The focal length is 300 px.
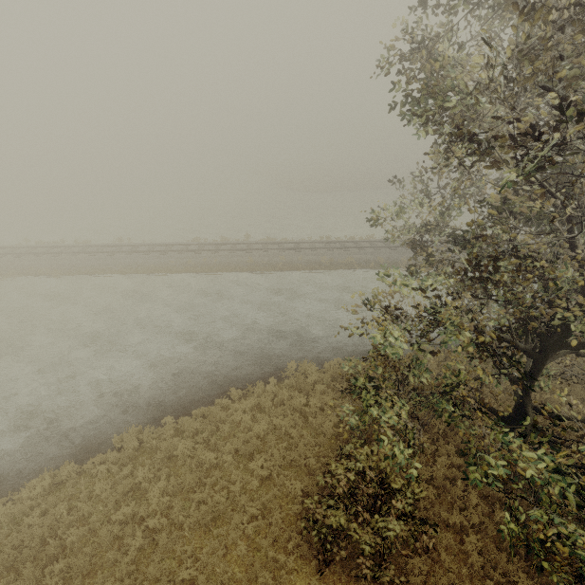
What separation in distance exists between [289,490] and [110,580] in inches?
190

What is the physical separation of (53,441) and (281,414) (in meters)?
8.39

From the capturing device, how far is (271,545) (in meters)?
8.47

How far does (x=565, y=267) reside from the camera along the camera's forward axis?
17.3 ft

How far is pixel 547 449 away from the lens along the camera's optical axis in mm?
6032

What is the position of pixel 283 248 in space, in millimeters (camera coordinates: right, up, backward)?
(-732, 3847, -26481)

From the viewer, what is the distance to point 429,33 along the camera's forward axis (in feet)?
22.3

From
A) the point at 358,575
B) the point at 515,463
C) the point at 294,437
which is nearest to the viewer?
the point at 515,463

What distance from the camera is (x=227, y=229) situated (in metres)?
34.5

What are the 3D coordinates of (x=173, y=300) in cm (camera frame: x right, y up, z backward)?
(-806, -48, -2060)

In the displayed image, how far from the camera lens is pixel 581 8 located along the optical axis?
3.78m

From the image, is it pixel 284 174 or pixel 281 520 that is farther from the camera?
pixel 284 174

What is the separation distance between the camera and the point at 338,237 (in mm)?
30181

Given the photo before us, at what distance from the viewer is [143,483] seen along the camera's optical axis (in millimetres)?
9707

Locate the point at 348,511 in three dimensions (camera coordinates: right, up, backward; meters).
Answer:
(1.32, -5.13, -7.17)

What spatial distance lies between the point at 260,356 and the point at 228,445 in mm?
5175

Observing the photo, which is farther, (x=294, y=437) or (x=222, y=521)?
(x=294, y=437)

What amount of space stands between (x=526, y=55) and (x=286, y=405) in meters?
11.5

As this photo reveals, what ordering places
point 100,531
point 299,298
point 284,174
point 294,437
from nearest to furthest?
point 100,531
point 294,437
point 299,298
point 284,174

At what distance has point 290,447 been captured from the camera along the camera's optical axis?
11016mm

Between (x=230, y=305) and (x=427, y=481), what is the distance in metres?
14.1

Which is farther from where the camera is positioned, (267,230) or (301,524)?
(267,230)
